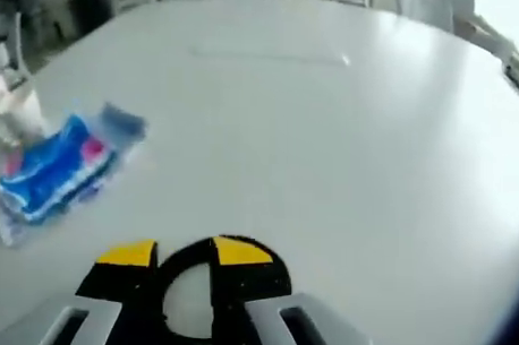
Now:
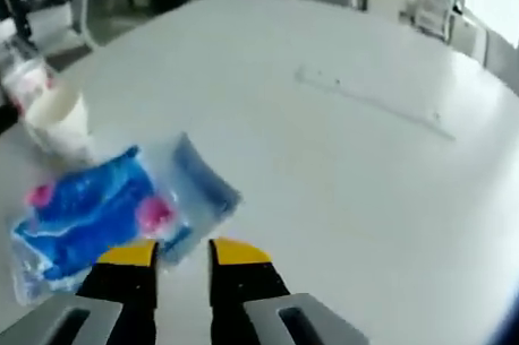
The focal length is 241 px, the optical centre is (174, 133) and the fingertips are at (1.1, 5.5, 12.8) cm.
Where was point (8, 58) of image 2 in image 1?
out of view
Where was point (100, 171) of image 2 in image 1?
[53, 138]
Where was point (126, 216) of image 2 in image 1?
[74, 154]
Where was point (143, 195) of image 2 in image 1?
[83, 140]
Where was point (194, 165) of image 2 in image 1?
[115, 116]
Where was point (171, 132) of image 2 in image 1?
[101, 106]
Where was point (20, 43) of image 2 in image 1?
out of view
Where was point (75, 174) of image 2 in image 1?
[36, 146]
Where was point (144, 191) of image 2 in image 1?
[84, 138]
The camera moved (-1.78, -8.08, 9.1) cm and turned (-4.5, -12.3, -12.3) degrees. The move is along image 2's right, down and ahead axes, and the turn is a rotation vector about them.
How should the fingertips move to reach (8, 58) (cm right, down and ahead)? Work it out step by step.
Same point in image 1: out of view, so can't triangulate
Depth ~ 20.6 cm
Right of the camera ~ -18.0 cm
Down from the camera ~ -8.1 cm
Offset = (right, down, depth) - fingertips = (-18.0, -8.1, 20.6) - (1.1, 5.5, 12.8) = (-19.1, -13.6, 7.8) cm
Between the fingers? no
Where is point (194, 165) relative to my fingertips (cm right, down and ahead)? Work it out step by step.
Same point in image 1: (115, 116)
Lens distortion: small
Without the rotation = (115, 116) rotated by (4.5, 12.3, 12.3) degrees = (174, 91)
Parallax in y = 91 - 165 = -74 px
Pixels from centre = 91 - 133 = -42 px
Depth = (focal length * move down - pixels from centre * move ahead) / parallax = (241 * (-8.08) - (-42) * 9.1) / (-74) = (-1947.28 - (-382.2)) / (-74) = -1565.08 / (-74) = 21.1 cm
Right of the camera = (x - centre x) * depth / focal length = (194 - 174) * 21.1 / 241 = 1.8 cm
Down from the camera = (y - centre y) * depth / focal length = (165 - 133) * 21.1 / 241 = 2.8 cm
Offset = (right, down, depth) - fingertips = (1.8, 2.8, 21.1) - (1.1, 5.5, 12.8) = (0.7, -2.7, 8.3) cm
Between the fingers? no
